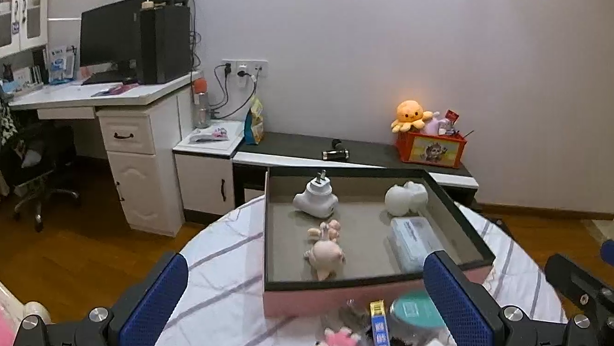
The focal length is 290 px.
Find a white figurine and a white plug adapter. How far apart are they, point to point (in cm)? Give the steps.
White figurine: at (404, 197), depth ~ 42.5 cm
White plug adapter: at (316, 197), depth ~ 42.1 cm
Gap in the image plane ~ 14.0 cm
Depth gap = 42.5 - 42.1 = 0.4 cm
Distance = sqrt(gap in the image plane**2 + depth gap**2) = sqrt(14.0**2 + 0.4**2) = 14.0 cm
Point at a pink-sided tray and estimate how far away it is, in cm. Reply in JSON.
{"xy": [310, 297], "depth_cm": 26.6}
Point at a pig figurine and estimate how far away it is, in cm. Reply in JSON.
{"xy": [326, 250], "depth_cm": 32.1}
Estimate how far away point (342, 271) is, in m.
0.340
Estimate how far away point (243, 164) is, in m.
1.262
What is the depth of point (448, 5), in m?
1.154
